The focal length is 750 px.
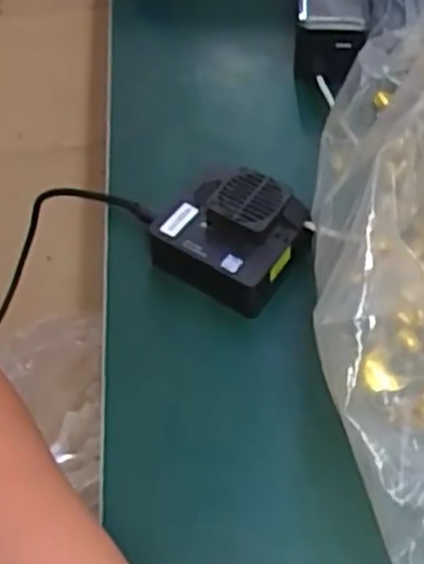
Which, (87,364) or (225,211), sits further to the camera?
(87,364)

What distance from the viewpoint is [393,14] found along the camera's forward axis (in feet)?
1.738

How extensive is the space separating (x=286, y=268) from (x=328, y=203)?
0.063 m

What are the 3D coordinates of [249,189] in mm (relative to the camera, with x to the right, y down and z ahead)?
(23, -55, 439)

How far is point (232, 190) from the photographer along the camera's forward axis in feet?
1.453

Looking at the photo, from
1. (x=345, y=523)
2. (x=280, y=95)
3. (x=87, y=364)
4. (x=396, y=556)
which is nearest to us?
(x=396, y=556)

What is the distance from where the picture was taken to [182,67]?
0.582m

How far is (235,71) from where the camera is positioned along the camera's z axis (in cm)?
57.2

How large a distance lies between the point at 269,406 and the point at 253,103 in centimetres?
24.5

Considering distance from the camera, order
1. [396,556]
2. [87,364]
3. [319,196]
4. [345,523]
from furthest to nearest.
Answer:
[87,364] → [319,196] → [345,523] → [396,556]

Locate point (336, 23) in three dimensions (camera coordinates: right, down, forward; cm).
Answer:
(9.1, -18.8, 53.0)

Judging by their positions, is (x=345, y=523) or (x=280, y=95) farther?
(x=280, y=95)

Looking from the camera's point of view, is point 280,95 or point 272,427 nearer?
point 272,427

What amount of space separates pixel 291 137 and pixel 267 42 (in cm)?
10.6

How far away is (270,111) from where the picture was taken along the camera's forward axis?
0.548m

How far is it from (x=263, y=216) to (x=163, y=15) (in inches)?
11.05

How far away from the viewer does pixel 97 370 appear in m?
0.923

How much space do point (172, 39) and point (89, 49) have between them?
134.4 centimetres

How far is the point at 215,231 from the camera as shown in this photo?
0.439m

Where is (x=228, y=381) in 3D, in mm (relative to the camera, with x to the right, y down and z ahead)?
(10, 56, 430)

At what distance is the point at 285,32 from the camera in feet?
1.927

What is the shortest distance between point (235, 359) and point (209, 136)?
0.177 meters

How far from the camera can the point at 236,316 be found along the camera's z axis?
1.462 feet
